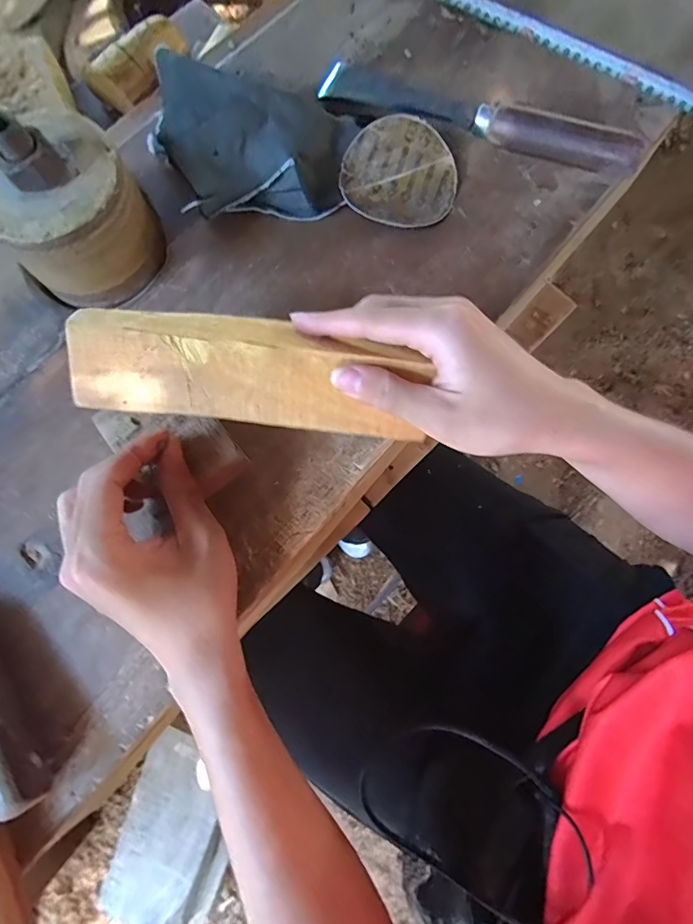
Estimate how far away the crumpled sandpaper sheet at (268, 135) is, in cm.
34.8
